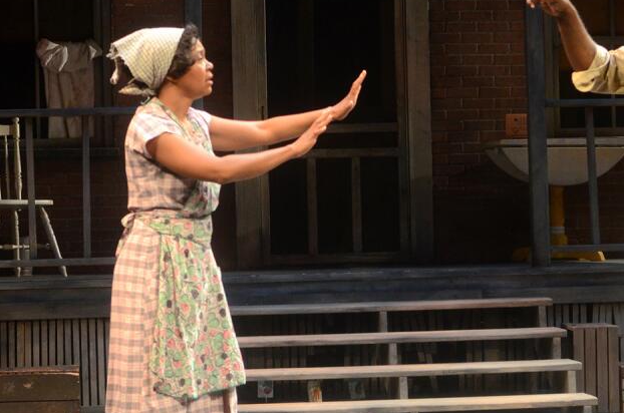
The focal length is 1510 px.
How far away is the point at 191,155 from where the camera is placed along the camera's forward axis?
4791 millimetres

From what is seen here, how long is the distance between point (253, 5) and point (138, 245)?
240 inches

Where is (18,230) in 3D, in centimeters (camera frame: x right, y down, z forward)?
(-204, 16, 1045)

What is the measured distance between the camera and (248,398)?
8.73 m

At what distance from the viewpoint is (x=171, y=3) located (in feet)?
35.8

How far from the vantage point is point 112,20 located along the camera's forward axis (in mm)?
10861

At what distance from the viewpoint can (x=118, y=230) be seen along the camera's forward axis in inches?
426

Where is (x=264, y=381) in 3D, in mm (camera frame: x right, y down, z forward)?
(-263, 965, 8299)

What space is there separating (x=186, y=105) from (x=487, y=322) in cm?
440

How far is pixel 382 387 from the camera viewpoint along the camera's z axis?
29.2 feet

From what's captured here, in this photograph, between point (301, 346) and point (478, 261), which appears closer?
point (301, 346)

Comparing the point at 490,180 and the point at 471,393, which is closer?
the point at 471,393

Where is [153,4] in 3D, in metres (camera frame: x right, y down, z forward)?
(-1.14, -1.46, 10.89)

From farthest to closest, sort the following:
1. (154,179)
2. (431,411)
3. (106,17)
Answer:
1. (106,17)
2. (431,411)
3. (154,179)

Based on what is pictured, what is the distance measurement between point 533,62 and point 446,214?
2.18 metres

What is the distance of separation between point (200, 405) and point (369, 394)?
3.98 metres

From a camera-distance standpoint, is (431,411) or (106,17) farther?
(106,17)

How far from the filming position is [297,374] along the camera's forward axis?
8.11 meters

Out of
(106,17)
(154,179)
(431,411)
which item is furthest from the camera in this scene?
(106,17)

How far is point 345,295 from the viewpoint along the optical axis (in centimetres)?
892

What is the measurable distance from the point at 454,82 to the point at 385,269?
195 centimetres

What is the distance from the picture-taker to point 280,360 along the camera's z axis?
29.0 feet

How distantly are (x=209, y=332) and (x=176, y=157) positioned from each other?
61 cm
